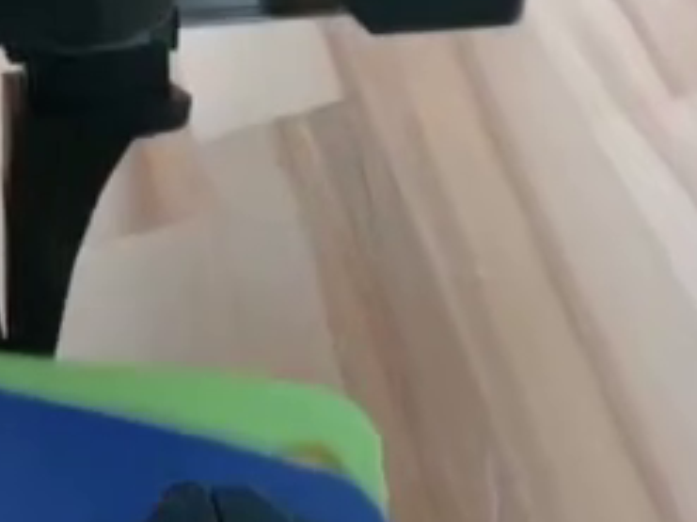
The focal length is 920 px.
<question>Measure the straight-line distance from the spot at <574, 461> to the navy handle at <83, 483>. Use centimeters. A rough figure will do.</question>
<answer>Best guess: 10 centimeters.</answer>
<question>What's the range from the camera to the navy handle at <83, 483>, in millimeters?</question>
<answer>Roughly 118 millimeters from the viewpoint.</answer>
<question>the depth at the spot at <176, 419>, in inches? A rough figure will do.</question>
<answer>That's 5 inches.</answer>
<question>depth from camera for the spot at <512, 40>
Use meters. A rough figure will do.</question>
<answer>I'd estimate 0.26 meters.</answer>
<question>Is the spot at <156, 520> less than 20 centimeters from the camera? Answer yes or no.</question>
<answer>yes</answer>
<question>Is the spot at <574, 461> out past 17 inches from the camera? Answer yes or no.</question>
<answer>no</answer>
